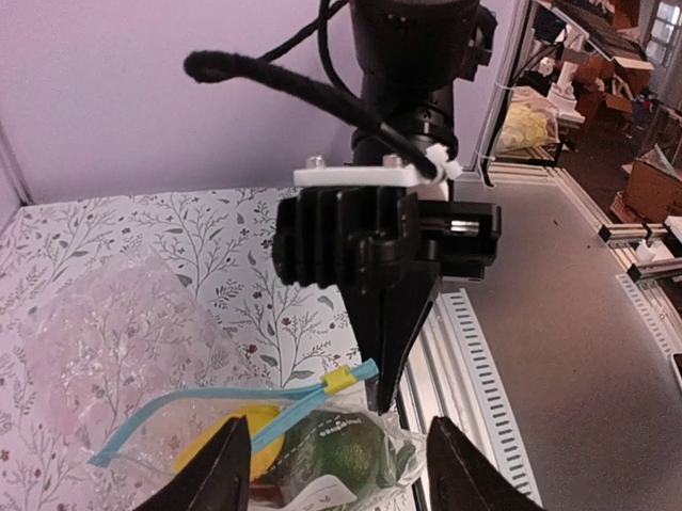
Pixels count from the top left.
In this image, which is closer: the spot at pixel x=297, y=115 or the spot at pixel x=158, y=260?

spot at pixel x=158, y=260

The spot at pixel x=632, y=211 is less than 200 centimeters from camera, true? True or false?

true

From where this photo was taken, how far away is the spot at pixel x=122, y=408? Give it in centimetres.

33.5

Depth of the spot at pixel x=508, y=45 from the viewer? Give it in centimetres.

54.4

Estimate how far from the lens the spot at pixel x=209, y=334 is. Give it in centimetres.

41.9

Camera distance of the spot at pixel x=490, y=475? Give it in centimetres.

6.2

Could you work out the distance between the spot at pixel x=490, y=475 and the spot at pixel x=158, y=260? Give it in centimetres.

52.9

